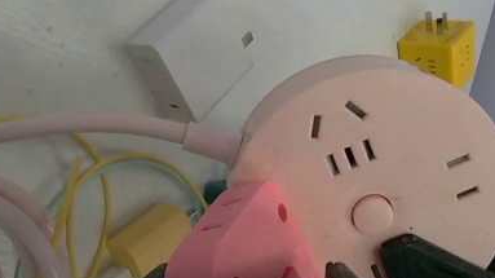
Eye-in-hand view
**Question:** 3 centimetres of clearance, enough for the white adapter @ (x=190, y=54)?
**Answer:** No.

